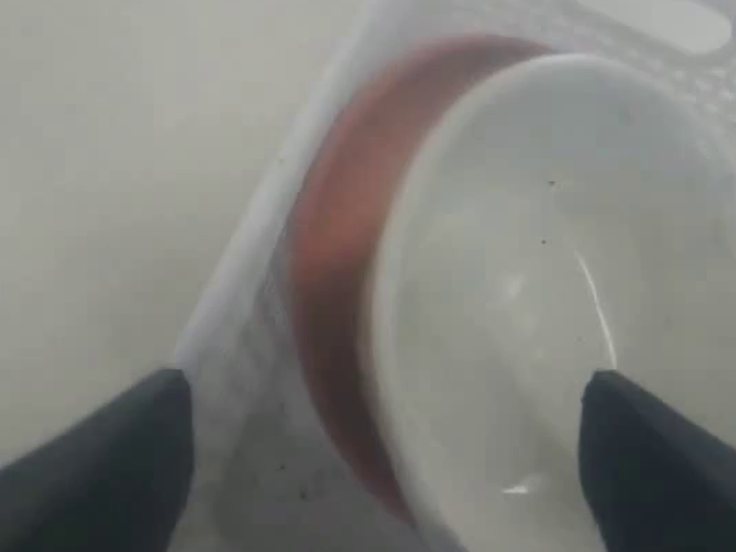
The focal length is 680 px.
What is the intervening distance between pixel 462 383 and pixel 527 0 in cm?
13.3

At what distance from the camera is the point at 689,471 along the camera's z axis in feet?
0.28

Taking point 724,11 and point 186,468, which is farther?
point 724,11

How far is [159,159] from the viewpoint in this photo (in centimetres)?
24.9

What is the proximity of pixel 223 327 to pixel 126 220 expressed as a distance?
0.171ft

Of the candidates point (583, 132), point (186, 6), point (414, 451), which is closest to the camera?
point (414, 451)

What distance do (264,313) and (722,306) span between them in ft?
0.46

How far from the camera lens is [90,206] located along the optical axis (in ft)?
0.79

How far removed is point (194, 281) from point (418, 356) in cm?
9.8

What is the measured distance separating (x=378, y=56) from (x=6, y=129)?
140mm

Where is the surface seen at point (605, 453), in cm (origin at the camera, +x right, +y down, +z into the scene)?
(3.8, 2.8, 11.0)

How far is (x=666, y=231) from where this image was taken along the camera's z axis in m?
0.18

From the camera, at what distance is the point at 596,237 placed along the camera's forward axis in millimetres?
191

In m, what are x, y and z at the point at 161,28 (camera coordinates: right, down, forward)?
(-0.080, -0.097, 0.267)

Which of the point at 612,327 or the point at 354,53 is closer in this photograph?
the point at 612,327

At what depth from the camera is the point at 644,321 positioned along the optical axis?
0.19 m

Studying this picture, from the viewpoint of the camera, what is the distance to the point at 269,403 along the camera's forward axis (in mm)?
223

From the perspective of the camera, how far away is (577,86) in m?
0.17

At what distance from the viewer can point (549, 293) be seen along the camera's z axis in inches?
7.56

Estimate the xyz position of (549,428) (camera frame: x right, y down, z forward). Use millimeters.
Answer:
(49, 41, 184)

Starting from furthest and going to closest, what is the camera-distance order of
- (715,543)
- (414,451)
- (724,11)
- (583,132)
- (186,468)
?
(724,11)
(583,132)
(414,451)
(186,468)
(715,543)

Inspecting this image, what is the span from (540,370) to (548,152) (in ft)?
0.20

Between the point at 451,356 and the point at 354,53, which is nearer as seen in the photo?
the point at 451,356
